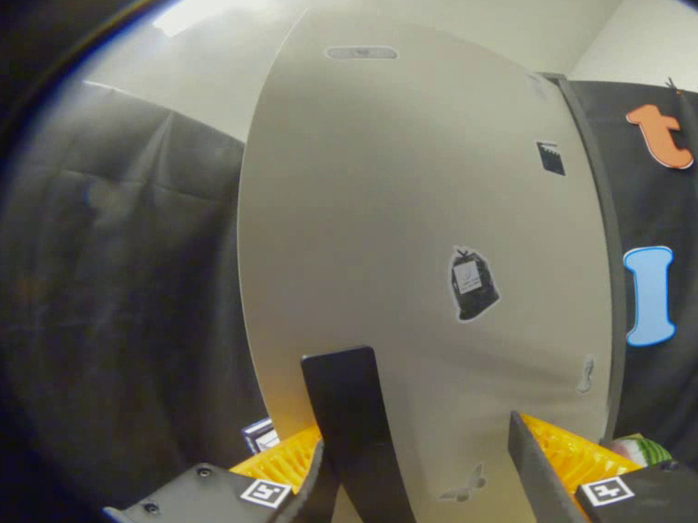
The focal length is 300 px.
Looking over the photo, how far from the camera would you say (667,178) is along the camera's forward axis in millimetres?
461

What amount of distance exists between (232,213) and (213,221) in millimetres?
77

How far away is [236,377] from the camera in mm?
854

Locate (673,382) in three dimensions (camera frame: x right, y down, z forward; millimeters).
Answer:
(926, 393, 416)

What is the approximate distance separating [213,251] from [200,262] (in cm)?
6.0

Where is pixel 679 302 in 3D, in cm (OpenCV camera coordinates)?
(87.7, 9.4, 43.9)

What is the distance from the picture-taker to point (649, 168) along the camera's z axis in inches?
19.47

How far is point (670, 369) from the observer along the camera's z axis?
1.413ft

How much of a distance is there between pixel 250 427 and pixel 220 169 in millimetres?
868

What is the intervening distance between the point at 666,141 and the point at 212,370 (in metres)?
1.597

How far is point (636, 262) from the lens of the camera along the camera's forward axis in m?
0.528

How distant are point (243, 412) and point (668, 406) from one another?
1.391 m

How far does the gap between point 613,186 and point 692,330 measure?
0.555 metres

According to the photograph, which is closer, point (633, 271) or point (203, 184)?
point (633, 271)

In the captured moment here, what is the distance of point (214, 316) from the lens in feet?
2.812

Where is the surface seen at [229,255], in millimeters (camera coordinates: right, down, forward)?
(-393, -31, 932)

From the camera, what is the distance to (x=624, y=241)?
21.70 inches

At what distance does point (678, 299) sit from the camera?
0.441 m

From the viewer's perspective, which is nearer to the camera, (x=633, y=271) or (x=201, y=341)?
(x=633, y=271)

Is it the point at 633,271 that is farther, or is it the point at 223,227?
the point at 223,227

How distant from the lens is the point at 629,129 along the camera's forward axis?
52.1cm
